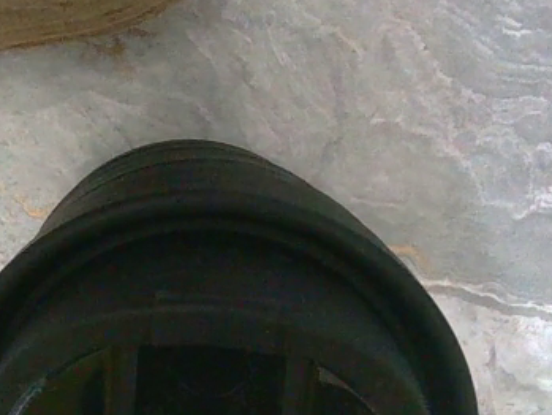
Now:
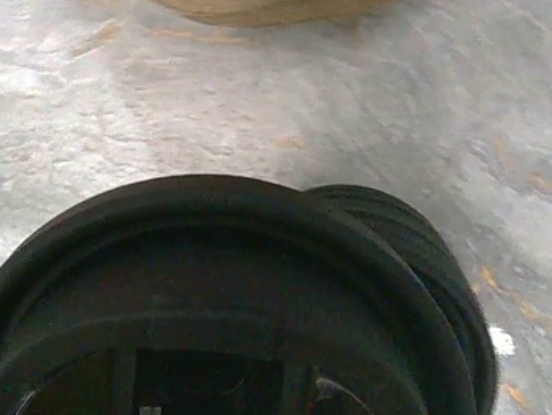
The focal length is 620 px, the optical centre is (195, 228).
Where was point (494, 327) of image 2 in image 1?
out of view
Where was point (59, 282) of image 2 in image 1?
on the gripper
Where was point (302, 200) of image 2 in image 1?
moved
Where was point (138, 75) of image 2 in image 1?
out of view
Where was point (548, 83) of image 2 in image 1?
[367, 117]
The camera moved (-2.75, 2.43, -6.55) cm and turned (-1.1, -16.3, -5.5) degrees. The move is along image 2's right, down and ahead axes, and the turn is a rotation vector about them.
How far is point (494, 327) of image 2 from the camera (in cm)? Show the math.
In image 1: out of view, so can't triangulate
Depth by eye ≈ 23.5 cm
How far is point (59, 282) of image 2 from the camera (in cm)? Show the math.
In image 1: it moves with the camera, so can't triangulate
Depth by eye ≈ 9.2 cm
